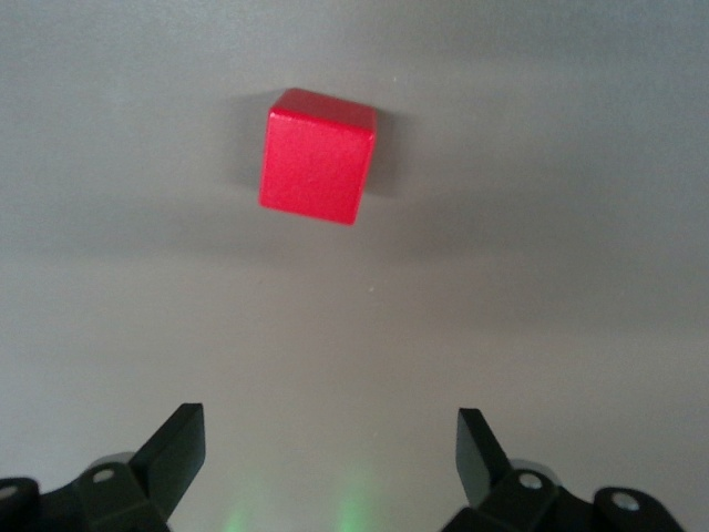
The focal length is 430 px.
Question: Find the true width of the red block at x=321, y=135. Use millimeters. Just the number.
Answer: 51

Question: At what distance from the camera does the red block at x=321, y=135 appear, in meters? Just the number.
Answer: 0.204

